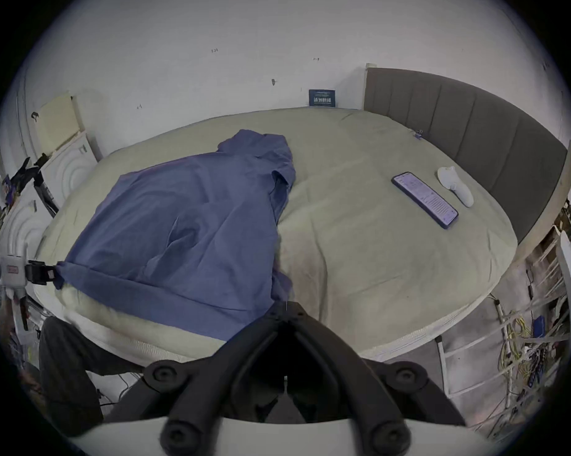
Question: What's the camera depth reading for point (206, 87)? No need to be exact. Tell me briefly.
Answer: About 80 cm from the camera.

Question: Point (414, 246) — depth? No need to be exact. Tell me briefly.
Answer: Point (414, 246) sits about 22 cm away.

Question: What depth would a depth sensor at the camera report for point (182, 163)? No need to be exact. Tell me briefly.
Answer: Maybe 41 cm.

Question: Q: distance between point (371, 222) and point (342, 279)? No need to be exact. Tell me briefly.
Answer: Just about 11 cm.

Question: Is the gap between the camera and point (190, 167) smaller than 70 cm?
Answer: Yep

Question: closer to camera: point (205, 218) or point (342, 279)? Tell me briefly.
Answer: Point (342, 279) is closer.

